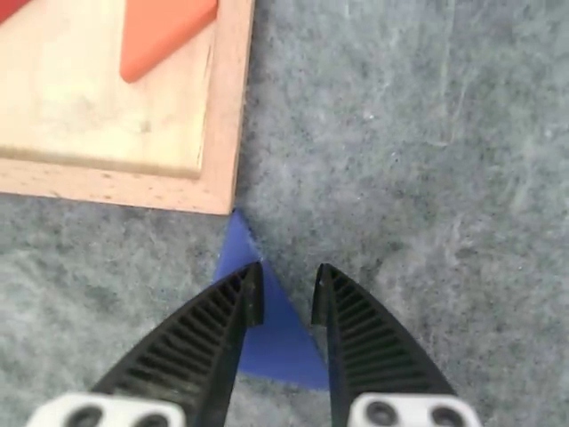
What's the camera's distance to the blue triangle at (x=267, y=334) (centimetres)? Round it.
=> 13 centimetres.
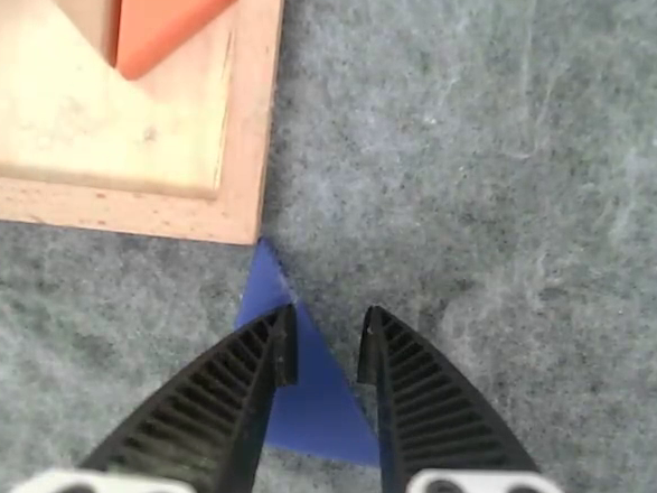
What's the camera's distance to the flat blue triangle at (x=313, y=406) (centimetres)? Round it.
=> 13 centimetres.
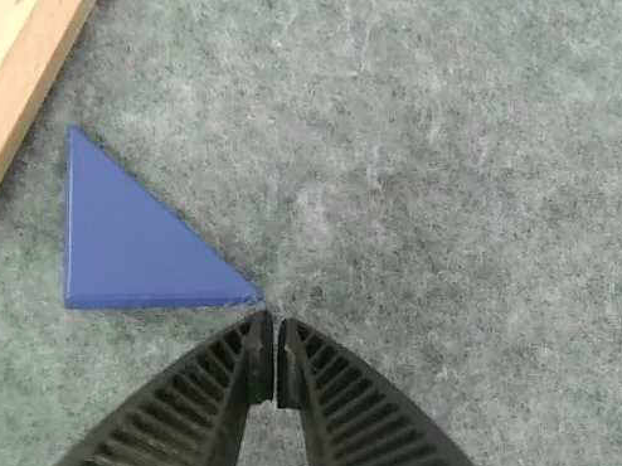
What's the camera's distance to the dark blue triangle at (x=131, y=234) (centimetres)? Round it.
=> 15 centimetres.
